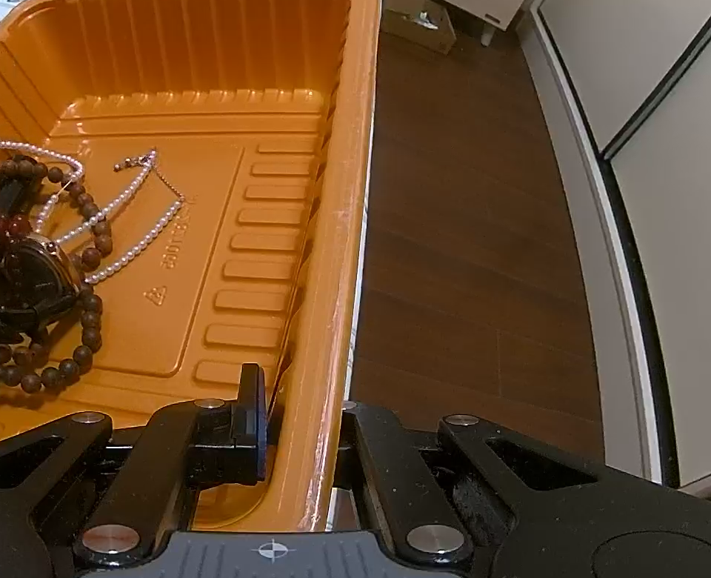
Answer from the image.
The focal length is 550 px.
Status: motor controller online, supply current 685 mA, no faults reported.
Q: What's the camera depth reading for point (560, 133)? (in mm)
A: The distance between the lens and point (560, 133) is 1447 millimeters.
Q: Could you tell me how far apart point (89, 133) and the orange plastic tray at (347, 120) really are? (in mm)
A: Measured point to point, point (89, 133) and the orange plastic tray at (347, 120) are 168 millimeters apart.
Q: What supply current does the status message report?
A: The reported supply current is 685 mA.
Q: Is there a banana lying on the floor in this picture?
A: No, there is no banana on the floor.
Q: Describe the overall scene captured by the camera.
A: A black gripper straddles the side wall of an orange plastic container that holds beaded jewelry and a dark watch-like item. To the right is a dark wood floor bordered by pale panels with a black dividing strip.
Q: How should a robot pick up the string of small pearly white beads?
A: It should grip the strand gently and lift slowly, so the string doesn't snag on the other items or snap.
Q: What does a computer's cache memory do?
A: It keeps frequently used data close to the processor so that it can be accessed faster.
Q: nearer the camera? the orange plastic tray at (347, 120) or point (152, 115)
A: In this photo, of the orange plastic tray at (347, 120) and point (152, 115), the one closer to the camera is the orange plastic tray at (347, 120).
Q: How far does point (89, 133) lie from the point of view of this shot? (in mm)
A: The z-distance from the camera to point (89, 133) is 255 millimeters.
